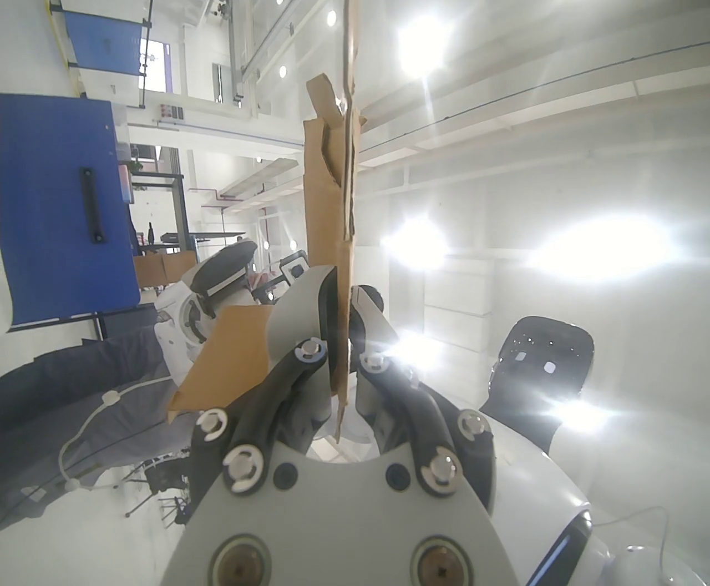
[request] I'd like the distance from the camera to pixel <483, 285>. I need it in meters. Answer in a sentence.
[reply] The estimated depth of pixel <483, 285> from the camera is 4.511 meters.
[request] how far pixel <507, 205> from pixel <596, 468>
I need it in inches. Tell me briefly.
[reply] Straight-line distance, pixel <507, 205> to pixel <596, 468>: 154.2 inches.
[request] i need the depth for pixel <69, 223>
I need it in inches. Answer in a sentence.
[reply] From where the picture was taken, pixel <69, 223> is about 17.8 inches away.
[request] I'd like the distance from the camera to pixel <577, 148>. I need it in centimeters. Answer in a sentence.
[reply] Along the camera's viewing axis, pixel <577, 148> is 342.4 centimeters out.
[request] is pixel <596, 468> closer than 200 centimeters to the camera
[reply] no
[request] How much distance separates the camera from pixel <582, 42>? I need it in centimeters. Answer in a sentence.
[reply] Pixel <582, 42> appears at a camera distance of 295.6 centimeters.
